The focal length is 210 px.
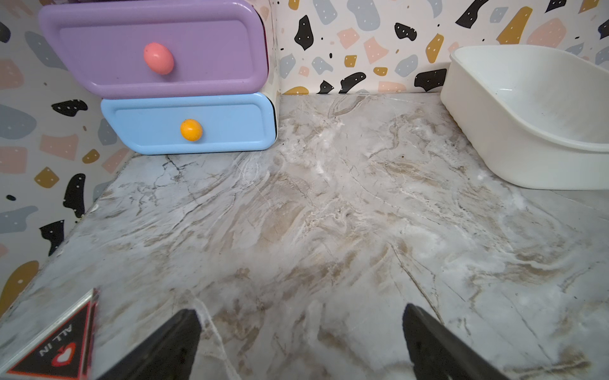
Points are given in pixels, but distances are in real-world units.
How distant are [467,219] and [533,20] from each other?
37.5cm

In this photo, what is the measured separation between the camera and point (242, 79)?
0.759ft

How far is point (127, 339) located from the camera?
0.536ft

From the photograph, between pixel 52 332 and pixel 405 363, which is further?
pixel 52 332

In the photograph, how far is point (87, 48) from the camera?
0.20 metres

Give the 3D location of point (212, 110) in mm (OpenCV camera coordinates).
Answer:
(-106, -100, 258)

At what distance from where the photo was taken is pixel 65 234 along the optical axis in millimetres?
281

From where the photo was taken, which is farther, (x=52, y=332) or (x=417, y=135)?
(x=417, y=135)

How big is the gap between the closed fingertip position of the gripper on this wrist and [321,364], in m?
0.08

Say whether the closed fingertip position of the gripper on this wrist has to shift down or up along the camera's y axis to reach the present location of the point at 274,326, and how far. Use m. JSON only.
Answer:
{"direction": "down", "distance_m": 0.043}

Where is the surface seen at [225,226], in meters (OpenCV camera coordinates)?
(-0.080, 0.029, 0.227)

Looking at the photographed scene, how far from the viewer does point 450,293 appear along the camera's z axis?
6.93 inches

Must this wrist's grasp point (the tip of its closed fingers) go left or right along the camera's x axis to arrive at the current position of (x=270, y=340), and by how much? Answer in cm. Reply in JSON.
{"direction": "left", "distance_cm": 2.3}

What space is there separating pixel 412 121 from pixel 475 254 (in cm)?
22.0

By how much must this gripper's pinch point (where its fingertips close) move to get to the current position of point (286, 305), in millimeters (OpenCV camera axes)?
(-12, 32, 80)

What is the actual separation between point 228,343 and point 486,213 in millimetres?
273

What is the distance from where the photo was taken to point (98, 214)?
9.65 inches

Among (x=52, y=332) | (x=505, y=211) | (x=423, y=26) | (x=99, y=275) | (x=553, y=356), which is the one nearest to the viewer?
(x=553, y=356)

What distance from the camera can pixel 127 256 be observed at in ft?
0.69

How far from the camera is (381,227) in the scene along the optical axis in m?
0.22

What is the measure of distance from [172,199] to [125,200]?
5.7 cm

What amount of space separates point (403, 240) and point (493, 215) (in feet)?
0.35

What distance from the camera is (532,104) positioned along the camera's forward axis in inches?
14.13

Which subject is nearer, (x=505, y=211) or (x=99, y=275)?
(x=99, y=275)

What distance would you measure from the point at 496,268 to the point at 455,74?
0.890 ft

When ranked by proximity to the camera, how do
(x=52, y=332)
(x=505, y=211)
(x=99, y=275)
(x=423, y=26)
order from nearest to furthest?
(x=52, y=332) → (x=99, y=275) → (x=505, y=211) → (x=423, y=26)

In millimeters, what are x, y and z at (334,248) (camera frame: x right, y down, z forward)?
(32, 45, 206)
